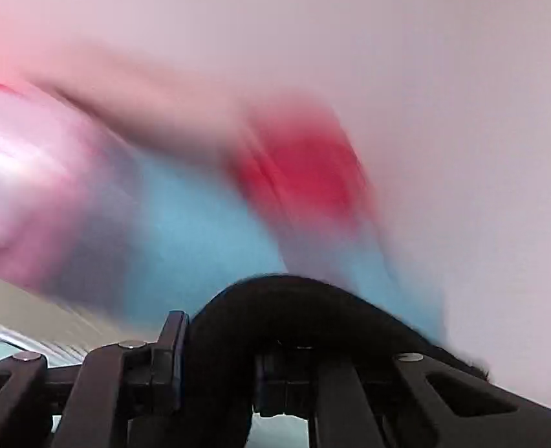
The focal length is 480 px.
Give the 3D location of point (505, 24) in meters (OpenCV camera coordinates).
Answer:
(0.594, -0.490, 1.052)

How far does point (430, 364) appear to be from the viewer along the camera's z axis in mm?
91

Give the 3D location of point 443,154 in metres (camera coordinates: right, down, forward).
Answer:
(0.446, -0.178, 1.216)

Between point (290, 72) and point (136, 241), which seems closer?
point (136, 241)

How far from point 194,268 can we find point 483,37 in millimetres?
952

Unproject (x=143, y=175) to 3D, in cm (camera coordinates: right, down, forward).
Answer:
(-25.9, -9.5, 93.2)

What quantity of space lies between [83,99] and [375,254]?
2.704ft

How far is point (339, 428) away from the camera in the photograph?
6.8 cm

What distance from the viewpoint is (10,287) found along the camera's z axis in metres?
0.30

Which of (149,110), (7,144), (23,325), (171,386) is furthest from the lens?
(149,110)

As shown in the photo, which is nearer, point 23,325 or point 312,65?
point 23,325

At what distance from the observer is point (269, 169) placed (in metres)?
1.23

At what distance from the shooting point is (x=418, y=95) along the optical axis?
1.36 metres

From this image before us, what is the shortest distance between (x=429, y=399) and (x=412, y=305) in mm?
969

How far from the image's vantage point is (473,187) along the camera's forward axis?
106.3cm

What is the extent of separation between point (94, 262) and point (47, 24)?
2.748 feet

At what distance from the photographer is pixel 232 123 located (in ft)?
3.31

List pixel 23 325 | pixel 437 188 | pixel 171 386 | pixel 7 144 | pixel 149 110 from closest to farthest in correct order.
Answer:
1. pixel 171 386
2. pixel 23 325
3. pixel 7 144
4. pixel 149 110
5. pixel 437 188

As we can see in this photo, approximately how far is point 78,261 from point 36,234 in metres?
0.08

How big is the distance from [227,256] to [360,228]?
2.140ft

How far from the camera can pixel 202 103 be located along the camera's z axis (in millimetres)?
1036

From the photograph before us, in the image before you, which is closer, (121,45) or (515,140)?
(515,140)

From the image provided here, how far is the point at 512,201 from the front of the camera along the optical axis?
3.093 feet
